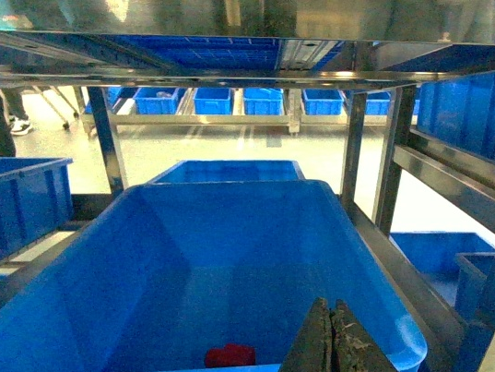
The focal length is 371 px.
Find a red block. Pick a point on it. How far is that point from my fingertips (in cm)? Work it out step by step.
Where the fingertips would meet: pixel (321, 313), depth ≈ 10.1 cm
Red block: pixel (230, 354), depth ≈ 43.6 cm
Ahead = object depth − fingertip depth = 43.6 − 10.1 = 33.5 cm
Right of the fingertips ≈ -7.8 cm
Down from the fingertips ≈ 12.4 cm
Straight-line distance = √(ahead² + right² + down²) = √(33.5² + (-7.8)² + 12.4²) = 36.6 cm
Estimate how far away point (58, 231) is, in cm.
100.2
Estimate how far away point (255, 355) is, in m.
0.49
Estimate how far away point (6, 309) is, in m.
0.30
